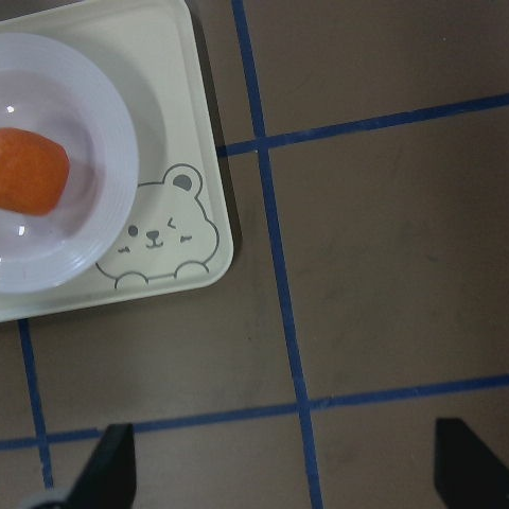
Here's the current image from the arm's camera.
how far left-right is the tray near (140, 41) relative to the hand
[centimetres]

left: 10.6 cm

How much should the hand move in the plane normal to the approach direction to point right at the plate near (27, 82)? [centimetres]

left: 20.8 cm and up: 18.0 cm

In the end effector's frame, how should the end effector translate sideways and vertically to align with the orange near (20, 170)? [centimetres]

left: 19.6 cm and up: 9.9 cm

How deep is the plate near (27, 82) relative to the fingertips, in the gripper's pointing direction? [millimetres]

301 mm

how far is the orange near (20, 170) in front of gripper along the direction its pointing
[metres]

0.255 m

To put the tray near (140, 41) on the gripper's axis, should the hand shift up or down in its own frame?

up

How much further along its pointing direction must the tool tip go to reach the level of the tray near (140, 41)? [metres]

0.303 m

